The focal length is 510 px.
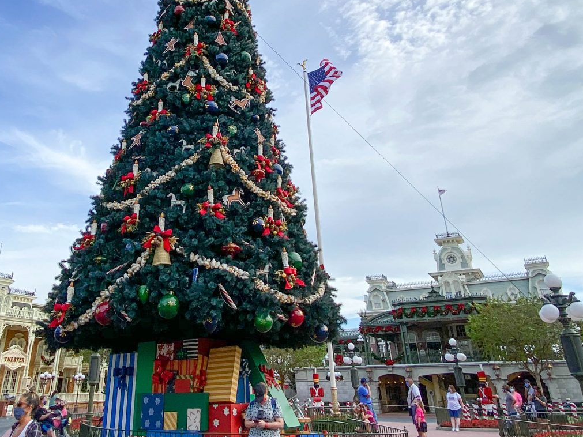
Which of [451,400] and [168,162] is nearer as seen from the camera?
[168,162]

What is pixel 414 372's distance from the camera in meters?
46.4

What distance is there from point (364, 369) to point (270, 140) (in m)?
38.4

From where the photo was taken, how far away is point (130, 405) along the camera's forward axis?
1141 cm

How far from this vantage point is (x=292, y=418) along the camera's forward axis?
35.7 feet

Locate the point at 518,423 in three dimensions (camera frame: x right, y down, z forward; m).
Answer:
(5.98, 5.34, 15.53)

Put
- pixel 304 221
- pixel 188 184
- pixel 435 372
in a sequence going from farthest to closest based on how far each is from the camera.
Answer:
pixel 435 372 → pixel 304 221 → pixel 188 184

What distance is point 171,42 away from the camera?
1165cm

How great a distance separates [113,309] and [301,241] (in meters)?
4.10

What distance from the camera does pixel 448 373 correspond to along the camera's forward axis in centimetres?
4625

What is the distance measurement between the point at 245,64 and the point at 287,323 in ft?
20.3

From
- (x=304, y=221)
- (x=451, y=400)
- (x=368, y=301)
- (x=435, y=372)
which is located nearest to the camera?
(x=304, y=221)

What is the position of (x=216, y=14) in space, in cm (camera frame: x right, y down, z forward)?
(-194, -525, 1221)

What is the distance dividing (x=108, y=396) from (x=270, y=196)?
622 cm

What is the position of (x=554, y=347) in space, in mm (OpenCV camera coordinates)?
(16424, 7784, 36104)

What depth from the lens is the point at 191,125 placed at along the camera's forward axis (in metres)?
10.9

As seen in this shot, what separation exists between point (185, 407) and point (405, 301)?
144ft

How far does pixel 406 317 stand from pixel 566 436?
36.0m

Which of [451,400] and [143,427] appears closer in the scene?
[143,427]

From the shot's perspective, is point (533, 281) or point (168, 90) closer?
point (168, 90)

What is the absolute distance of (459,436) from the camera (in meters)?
21.5

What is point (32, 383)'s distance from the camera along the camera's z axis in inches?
1929

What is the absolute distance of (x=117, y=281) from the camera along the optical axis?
31.0 ft
